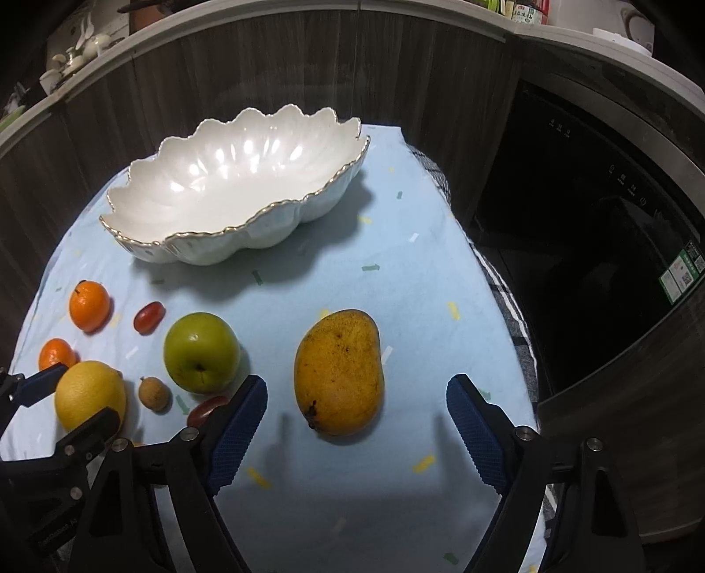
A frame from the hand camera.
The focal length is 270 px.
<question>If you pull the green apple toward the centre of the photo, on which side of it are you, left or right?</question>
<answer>Right</answer>
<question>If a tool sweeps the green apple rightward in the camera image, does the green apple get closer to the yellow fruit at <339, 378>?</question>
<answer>Yes</answer>
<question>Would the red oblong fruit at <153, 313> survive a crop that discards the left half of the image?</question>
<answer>No</answer>
